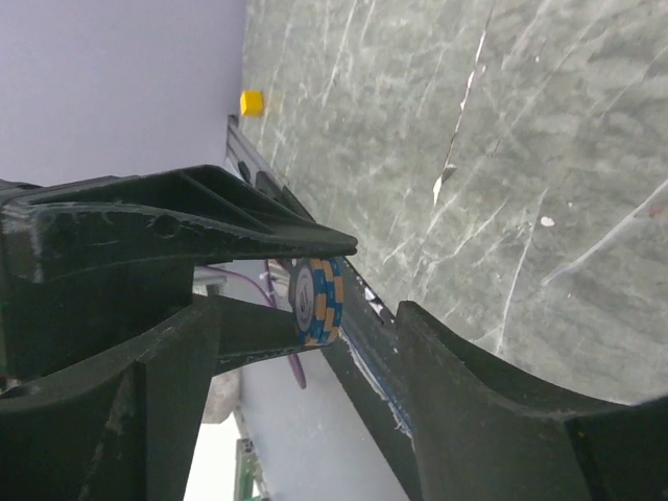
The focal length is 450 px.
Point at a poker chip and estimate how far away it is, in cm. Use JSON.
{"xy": [317, 282], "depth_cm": 17.9}
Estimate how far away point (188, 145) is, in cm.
77.0
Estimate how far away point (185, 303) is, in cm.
22.4
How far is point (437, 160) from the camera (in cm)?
30.3
